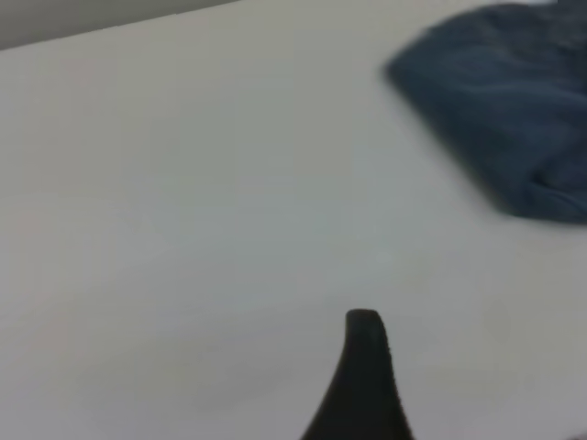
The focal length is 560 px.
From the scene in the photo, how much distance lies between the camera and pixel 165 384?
0.43 metres

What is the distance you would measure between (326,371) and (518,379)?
5.83 inches

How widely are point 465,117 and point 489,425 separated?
11.30 inches

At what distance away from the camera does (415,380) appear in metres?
0.43

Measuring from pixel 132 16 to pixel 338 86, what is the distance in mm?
294

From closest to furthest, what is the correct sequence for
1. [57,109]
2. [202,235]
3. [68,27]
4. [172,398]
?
1. [172,398]
2. [202,235]
3. [57,109]
4. [68,27]

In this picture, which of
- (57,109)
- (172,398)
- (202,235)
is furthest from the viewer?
(57,109)

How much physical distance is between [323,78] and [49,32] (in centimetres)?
34.2

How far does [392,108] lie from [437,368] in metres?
0.28

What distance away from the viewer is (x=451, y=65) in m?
0.59

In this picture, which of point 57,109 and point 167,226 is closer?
point 167,226

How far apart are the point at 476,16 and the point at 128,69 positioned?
1.277ft

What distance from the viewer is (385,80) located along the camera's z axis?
0.62 meters

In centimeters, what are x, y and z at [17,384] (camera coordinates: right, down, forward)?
(-21.0, 11.8, 42.4)

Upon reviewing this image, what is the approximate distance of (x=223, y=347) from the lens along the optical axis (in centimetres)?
44.4

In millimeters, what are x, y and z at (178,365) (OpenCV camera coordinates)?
(-93, 107, 435)

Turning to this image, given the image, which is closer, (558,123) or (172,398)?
(172,398)

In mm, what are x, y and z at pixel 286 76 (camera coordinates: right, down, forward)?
(-14, -167, 624)

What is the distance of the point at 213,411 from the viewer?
417 millimetres

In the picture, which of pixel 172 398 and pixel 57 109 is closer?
pixel 172 398

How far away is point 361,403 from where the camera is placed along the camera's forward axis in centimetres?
8.8

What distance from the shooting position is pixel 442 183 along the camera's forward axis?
0.54 m

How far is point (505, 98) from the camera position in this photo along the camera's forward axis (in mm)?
548
